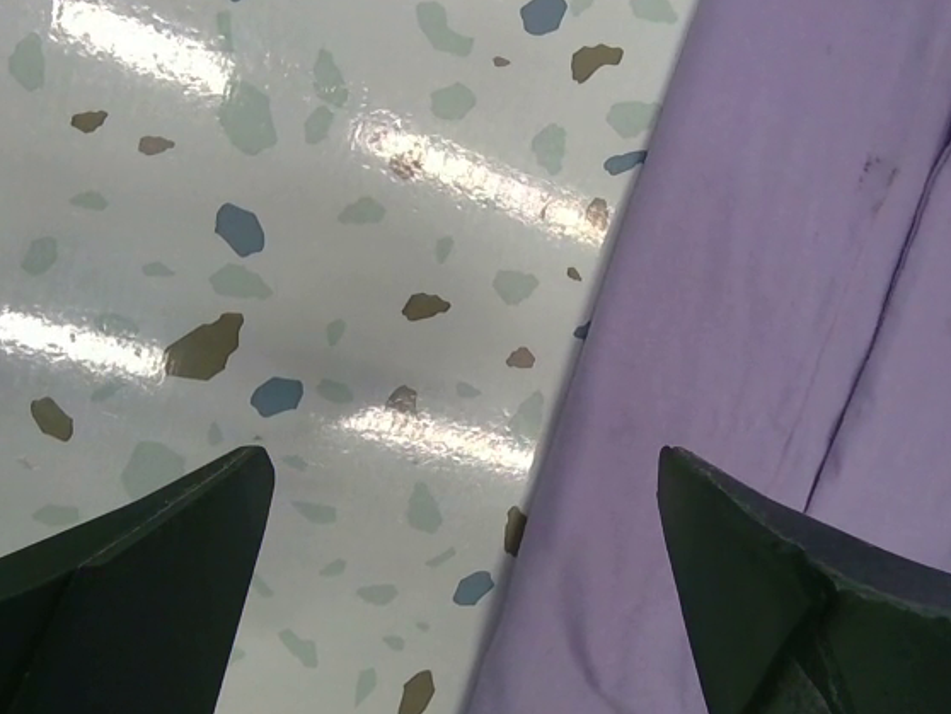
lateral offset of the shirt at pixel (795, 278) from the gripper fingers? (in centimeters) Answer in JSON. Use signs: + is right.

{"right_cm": 12.3}

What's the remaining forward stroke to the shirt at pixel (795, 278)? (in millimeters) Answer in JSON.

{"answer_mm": 109}

